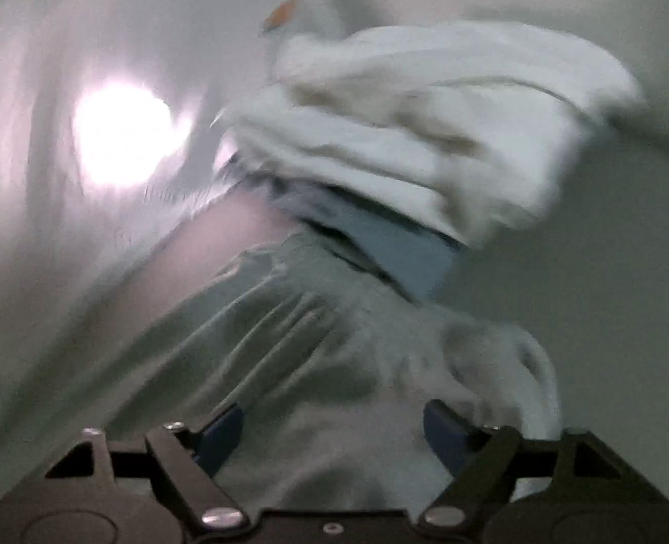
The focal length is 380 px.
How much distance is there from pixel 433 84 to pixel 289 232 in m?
0.238

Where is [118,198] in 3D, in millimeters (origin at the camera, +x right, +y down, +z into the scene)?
(-329, -121, 512)

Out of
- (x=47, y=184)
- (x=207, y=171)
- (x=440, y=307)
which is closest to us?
(x=440, y=307)

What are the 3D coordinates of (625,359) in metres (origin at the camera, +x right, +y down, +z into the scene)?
(0.163, 0.043, 0.164)

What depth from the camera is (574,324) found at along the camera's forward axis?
19.5 centimetres

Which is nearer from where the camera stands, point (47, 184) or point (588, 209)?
point (588, 209)

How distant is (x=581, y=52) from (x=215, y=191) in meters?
0.531

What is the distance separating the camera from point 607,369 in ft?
0.544

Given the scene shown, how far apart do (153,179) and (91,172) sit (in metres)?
0.103

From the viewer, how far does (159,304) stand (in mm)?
435

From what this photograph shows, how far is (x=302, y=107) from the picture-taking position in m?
0.322

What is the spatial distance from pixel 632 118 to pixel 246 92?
1.685ft

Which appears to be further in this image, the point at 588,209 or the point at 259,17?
the point at 259,17

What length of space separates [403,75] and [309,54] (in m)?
0.134

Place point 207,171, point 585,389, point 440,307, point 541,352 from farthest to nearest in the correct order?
1. point 207,171
2. point 440,307
3. point 541,352
4. point 585,389

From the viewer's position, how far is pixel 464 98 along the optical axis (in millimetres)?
192

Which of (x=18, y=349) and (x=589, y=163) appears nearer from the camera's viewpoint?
(x=589, y=163)

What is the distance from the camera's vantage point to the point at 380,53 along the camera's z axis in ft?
0.825

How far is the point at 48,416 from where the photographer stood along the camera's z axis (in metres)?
0.389

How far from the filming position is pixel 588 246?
0.229 meters

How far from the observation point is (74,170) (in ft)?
1.462

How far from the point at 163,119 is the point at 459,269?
47.5 cm

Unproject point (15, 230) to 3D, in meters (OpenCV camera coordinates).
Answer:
(-0.470, -0.079, 0.415)
